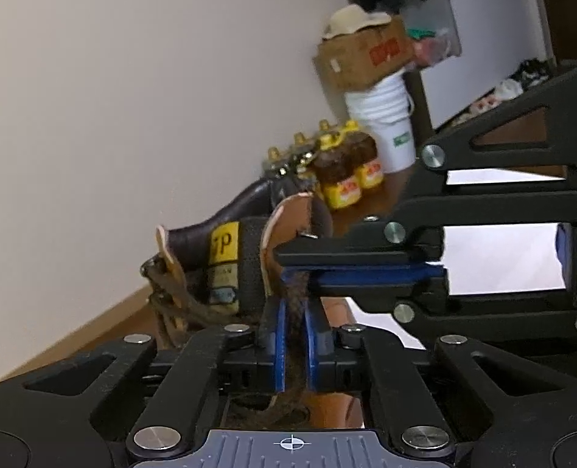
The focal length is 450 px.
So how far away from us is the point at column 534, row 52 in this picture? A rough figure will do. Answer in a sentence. It's roughly 10 feet from the lens.
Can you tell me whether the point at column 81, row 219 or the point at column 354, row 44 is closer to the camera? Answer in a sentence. The point at column 81, row 219 is in front.
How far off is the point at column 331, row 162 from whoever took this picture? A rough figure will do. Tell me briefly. Roughly 7 feet.
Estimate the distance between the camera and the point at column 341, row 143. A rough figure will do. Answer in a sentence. It's roughly 7 feet from the lens.
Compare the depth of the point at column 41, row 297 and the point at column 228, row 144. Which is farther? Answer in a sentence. The point at column 228, row 144 is the more distant one.
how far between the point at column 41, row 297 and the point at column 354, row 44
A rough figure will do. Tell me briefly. Close to 6 feet.
